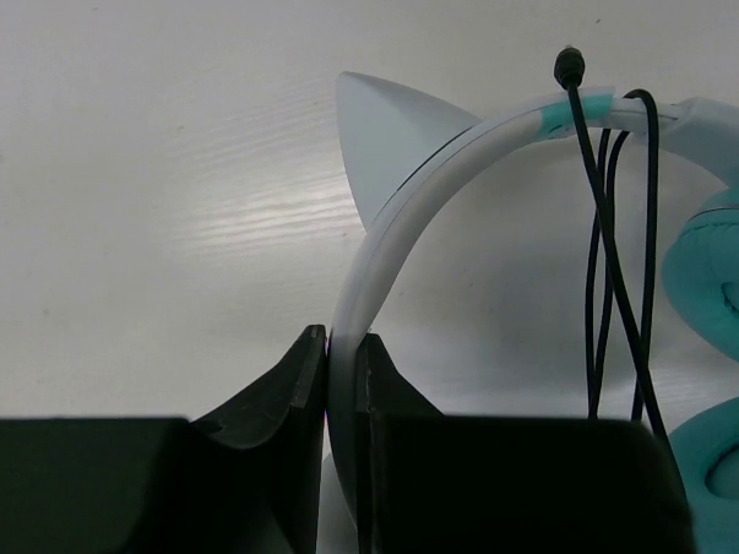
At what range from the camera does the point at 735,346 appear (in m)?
0.172

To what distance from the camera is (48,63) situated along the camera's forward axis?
278mm

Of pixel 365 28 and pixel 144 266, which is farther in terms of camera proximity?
pixel 144 266

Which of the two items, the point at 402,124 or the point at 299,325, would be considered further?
the point at 299,325

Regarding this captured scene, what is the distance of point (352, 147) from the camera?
0.144m

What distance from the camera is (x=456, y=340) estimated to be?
0.873 feet

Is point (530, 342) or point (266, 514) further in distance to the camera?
point (530, 342)

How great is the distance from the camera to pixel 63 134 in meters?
0.282

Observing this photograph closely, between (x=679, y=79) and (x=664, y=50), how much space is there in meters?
0.015

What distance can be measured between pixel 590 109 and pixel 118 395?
0.303m

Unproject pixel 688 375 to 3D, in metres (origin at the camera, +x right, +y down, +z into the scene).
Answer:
(0.167, 0.052, 0.251)

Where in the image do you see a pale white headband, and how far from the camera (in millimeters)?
(394, 220), 135 millimeters

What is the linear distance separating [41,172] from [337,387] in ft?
0.870

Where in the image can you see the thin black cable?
(610,245)

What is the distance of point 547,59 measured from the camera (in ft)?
0.789

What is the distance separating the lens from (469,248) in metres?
0.258

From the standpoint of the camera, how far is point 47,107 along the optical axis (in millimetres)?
281

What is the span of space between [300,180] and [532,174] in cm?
12.3

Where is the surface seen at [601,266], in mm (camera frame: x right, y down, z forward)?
(120, -5, 250)

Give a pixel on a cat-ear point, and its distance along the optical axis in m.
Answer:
(394, 129), 0.138 m
